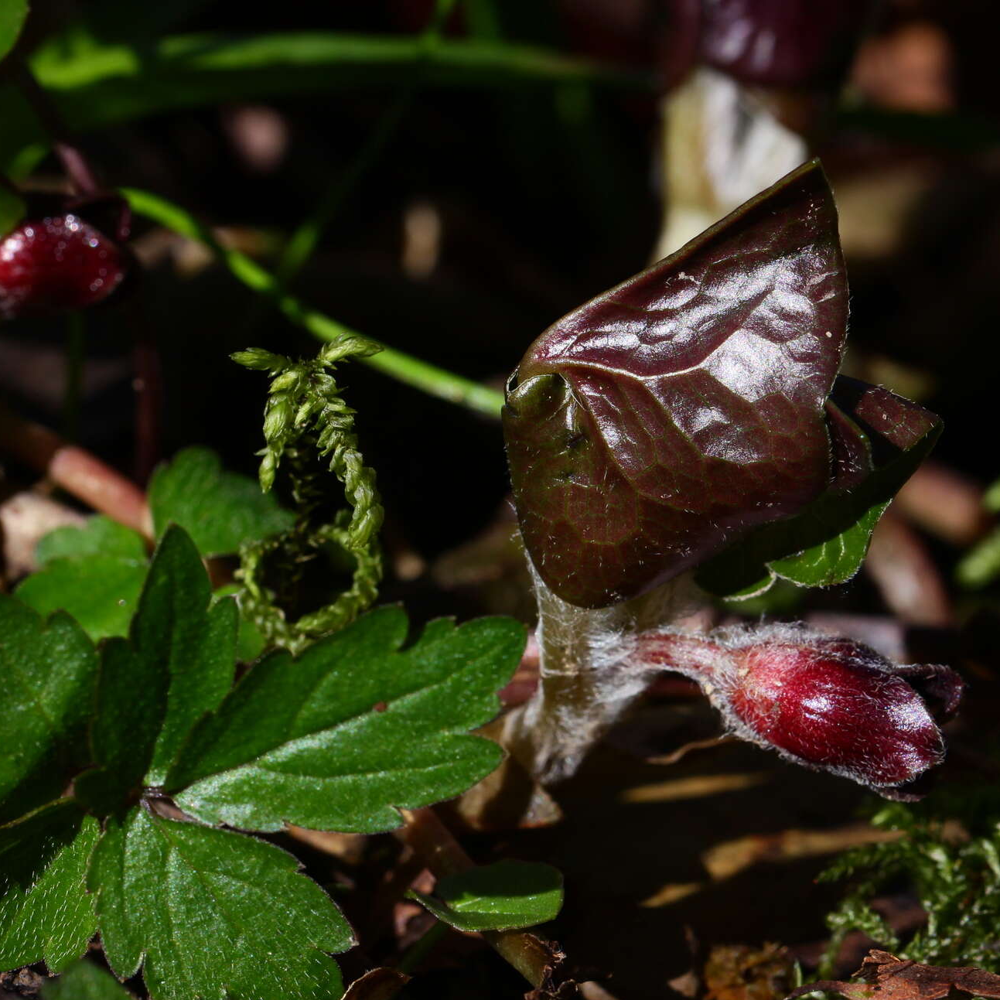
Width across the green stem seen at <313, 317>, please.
approx. 0.2 cm
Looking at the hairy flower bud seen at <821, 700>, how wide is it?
approx. 0.8 cm
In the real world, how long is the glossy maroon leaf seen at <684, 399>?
approx. 2.8 cm
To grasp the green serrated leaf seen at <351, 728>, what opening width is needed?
approx. 1.3 cm
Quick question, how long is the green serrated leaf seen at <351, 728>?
approx. 2.4 cm
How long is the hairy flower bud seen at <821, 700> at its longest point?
approx. 2.0 cm
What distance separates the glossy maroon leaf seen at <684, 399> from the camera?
approx. 10.5 cm
